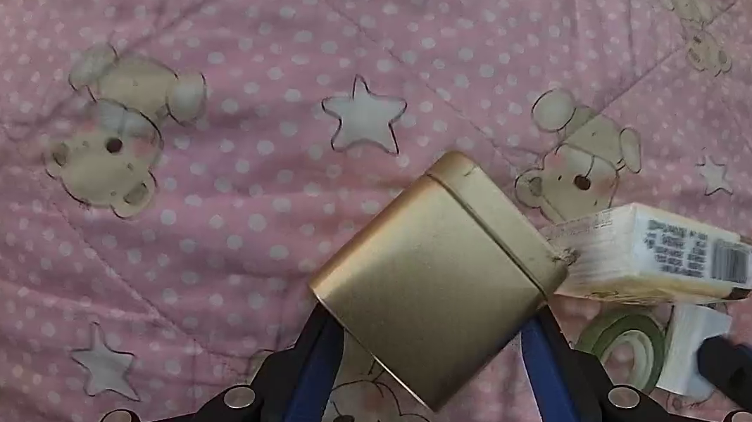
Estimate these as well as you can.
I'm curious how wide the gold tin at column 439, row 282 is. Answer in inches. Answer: 2.0 in
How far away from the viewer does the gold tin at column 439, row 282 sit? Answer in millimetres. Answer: 100 mm
